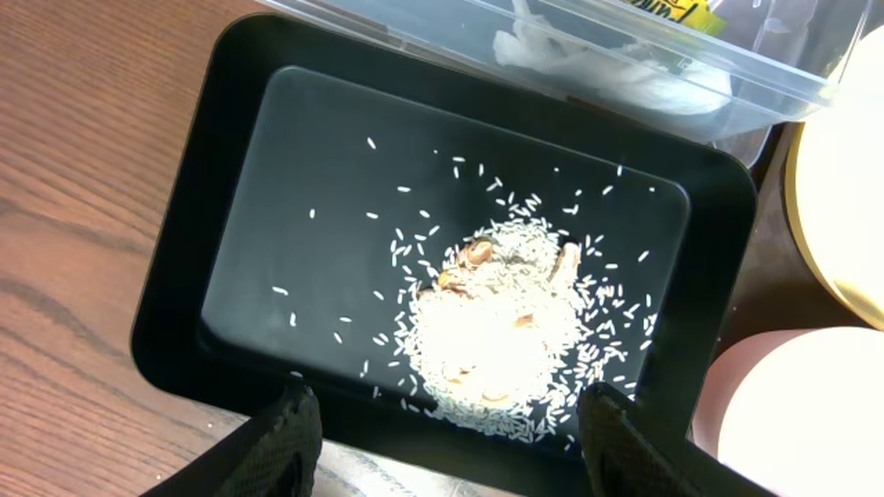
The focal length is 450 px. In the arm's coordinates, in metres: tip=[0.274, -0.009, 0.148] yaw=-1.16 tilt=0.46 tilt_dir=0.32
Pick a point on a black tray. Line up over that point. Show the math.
Black tray: pixel (308, 90)
Where the gripper would land: (431, 311)
Gap right in the image ~ -0.068 m
Gap up in the image ~ 0.121 m
Image right, in the arm's axes = (cos(yaw), sin(yaw)) = (cos(-1.16), sin(-1.16)) = (0.399, -0.917)
Image up, in the arm's axes = (-sin(yaw), cos(yaw)) = (0.917, 0.399)
Move = gap right * image right + gap up * image up = -0.068 * (0.399, -0.917) + 0.121 * (0.917, 0.399) = (0.084, 0.111) m
New position = tip + move = (0.274, -0.009) + (0.084, 0.111) = (0.358, 0.102) m
Length of the move = sqrt(0.084**2 + 0.111**2) = 0.139 m
Already lined up (within 0.02 m)? 0.139 >= 0.02, so no
